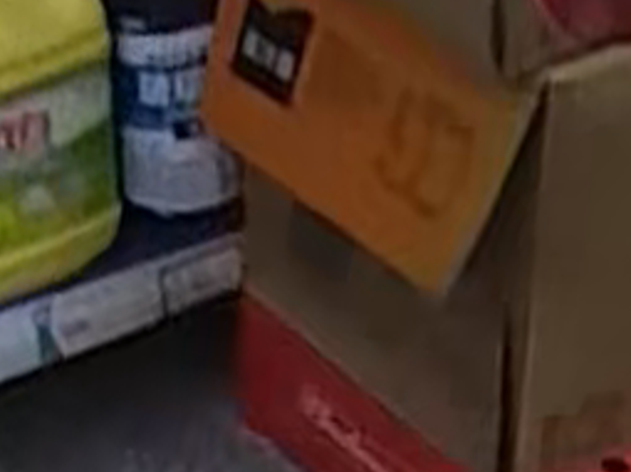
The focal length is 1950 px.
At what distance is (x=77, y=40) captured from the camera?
3.864 ft

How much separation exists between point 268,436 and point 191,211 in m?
0.155

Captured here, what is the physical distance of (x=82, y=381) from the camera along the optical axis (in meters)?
1.249

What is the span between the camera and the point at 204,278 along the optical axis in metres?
1.267

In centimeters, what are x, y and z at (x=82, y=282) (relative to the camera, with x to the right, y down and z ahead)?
(-14.8, 3.0, 123.6)

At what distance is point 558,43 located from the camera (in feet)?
3.142

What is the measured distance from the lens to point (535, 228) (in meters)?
1.090

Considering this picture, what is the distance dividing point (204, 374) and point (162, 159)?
0.468 feet

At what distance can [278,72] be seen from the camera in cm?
115.7

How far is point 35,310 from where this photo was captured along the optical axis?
1.220m

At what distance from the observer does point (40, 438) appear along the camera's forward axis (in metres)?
1.239

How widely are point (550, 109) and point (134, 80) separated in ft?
0.998

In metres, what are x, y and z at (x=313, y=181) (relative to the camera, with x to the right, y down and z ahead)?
(-0.002, -0.030, 1.082)

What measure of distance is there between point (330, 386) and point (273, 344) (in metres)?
0.045

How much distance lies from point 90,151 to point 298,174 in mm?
178

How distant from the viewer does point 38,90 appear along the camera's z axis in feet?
3.826

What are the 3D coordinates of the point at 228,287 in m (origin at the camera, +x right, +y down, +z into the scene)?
(-0.057, 0.034, 1.275)

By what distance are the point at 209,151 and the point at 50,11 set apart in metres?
0.137
